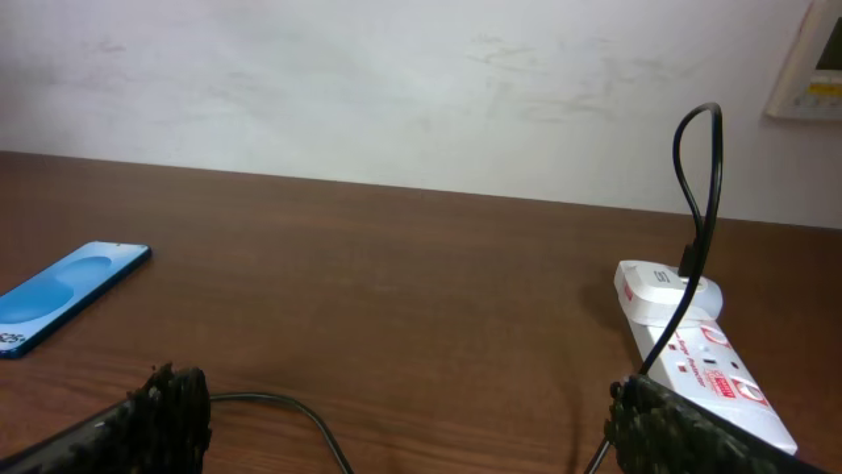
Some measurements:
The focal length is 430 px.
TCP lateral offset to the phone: 12.7 inches left.
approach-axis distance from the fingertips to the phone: 9.3 inches.
